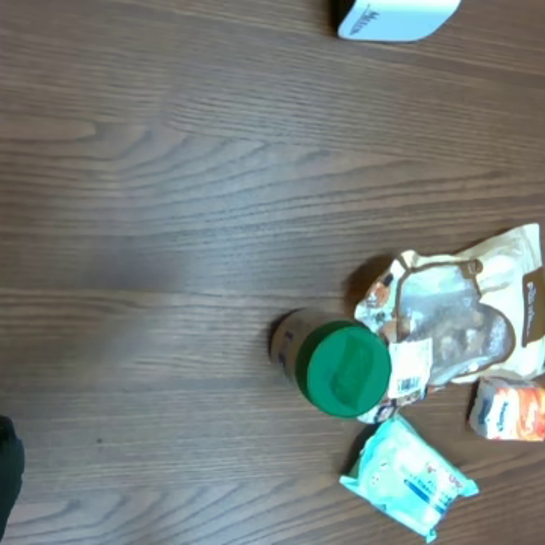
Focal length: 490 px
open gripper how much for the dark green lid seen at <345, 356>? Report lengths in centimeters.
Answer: ~6.8 cm
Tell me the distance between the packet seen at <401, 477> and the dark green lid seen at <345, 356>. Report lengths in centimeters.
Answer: ~17.2 cm
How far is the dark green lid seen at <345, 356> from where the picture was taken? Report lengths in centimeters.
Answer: ~34.0 cm
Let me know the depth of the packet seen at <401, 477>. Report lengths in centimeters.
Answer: ~43.8 cm
